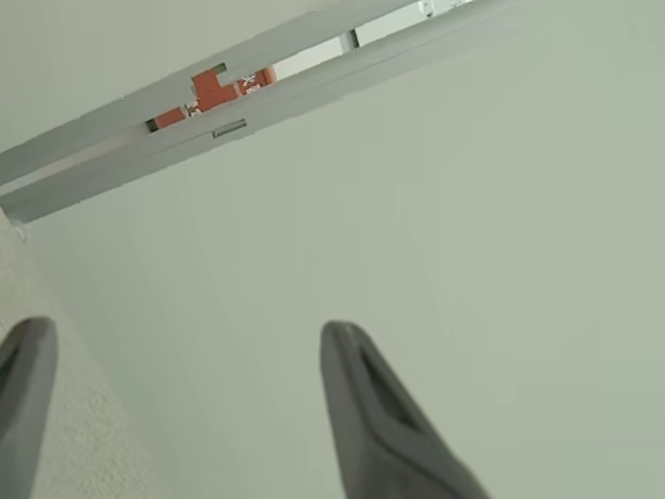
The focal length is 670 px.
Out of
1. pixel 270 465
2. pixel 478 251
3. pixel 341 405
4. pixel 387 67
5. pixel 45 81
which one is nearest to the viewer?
pixel 341 405

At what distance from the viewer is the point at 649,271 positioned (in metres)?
0.809

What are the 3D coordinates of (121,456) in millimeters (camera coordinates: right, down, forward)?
(-132, 132, 403)

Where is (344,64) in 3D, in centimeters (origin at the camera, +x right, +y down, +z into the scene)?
(0.8, -17.3, 66.3)

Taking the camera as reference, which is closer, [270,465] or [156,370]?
[156,370]

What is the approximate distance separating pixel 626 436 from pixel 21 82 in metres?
0.822

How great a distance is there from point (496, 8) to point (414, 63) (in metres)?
0.080

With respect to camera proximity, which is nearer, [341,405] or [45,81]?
[341,405]

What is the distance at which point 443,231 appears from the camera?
2.466 feet

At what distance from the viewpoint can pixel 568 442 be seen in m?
0.905

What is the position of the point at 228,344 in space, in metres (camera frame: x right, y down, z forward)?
(-0.119, 0.110, 0.771)

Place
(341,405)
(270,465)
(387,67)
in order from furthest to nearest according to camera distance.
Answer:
(270,465)
(387,67)
(341,405)

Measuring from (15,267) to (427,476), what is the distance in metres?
0.330

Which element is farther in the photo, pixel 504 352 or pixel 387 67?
pixel 504 352

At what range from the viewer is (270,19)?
629mm

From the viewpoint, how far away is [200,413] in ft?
2.655

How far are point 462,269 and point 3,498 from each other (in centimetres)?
72.5

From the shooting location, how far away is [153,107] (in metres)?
0.644

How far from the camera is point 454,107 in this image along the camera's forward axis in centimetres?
69.7

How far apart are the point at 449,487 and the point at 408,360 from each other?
0.744 m

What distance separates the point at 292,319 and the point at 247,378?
0.313 feet

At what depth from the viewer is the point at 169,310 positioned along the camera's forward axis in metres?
0.741

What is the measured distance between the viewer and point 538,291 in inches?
31.51
